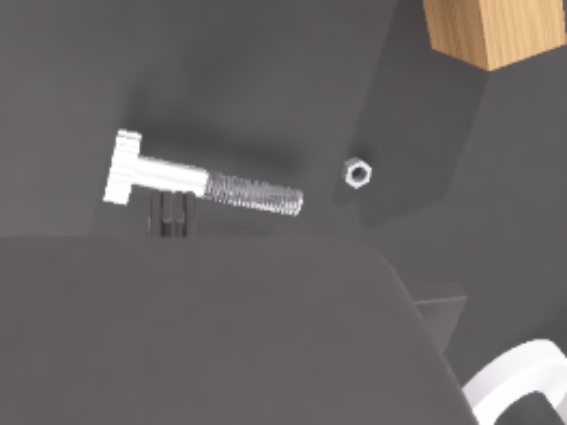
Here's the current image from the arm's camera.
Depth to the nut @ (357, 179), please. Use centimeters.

19.0 centimeters

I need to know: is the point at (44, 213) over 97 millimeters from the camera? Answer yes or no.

yes

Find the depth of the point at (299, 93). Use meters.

0.170 meters

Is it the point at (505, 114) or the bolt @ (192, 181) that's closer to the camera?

the bolt @ (192, 181)

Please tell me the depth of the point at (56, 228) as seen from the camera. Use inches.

6.8 inches

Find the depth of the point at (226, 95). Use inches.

6.5 inches

